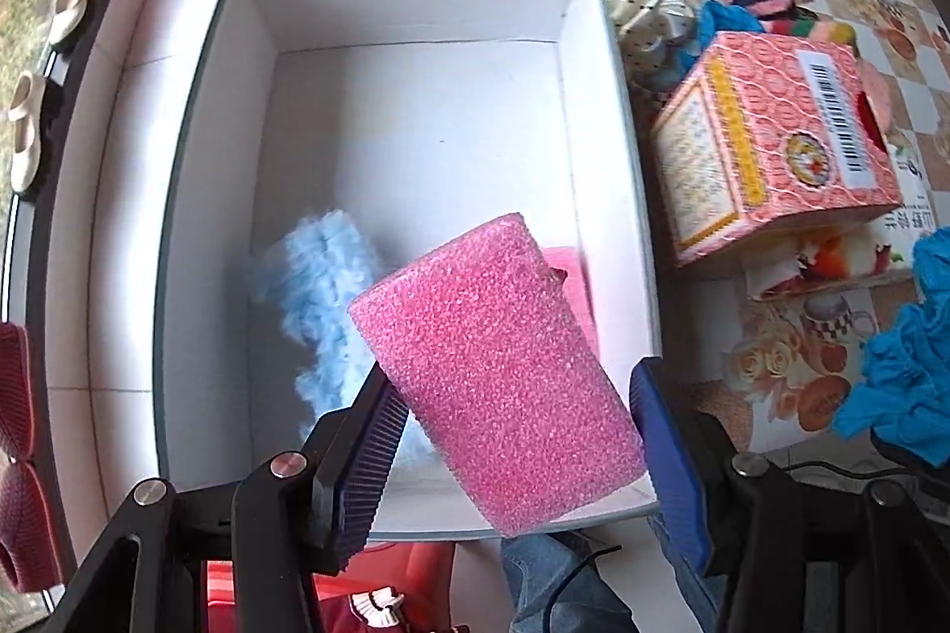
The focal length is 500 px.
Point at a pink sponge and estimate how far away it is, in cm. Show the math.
Pixel: (474, 332)
Opposite edges: (424, 429), (583, 336)
Span in pixels = √((583 - 424)² + (429 - 336)²) = 184 px
True span ≈ 4.0 cm
Depth = focal length · true span / span in pixels = 500 · 4.0 / 184 = 10.9 cm
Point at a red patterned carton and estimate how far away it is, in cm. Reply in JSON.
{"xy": [765, 143], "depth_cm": 15.6}
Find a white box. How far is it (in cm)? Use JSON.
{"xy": [430, 88], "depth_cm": 30.4}
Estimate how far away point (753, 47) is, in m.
0.167
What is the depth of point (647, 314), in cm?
18.6
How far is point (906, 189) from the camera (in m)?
0.263
